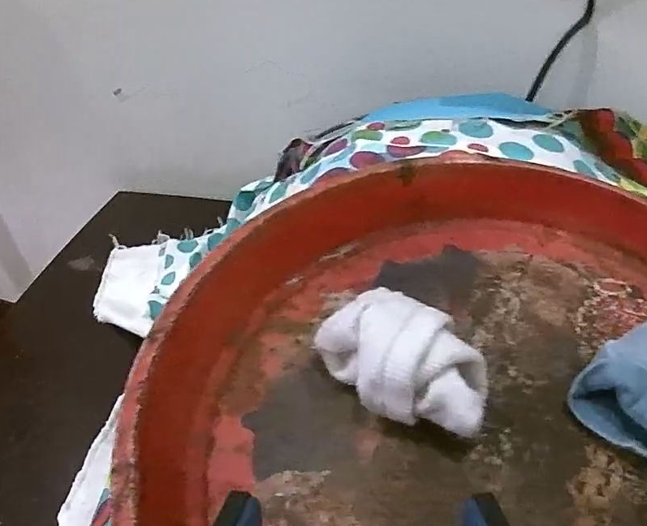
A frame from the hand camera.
Query: Give an estimate of the distance between the dark side table at x=43, y=377 and the rolled white sock at x=406, y=361. In metres, please.
Result: 0.384
Query: How far is the round red tray at x=223, y=312 located from the point at x=480, y=108 (metres)?
Result: 0.247
Query: Report the depth value at the point at x=480, y=108. In metres, please.
Result: 0.348
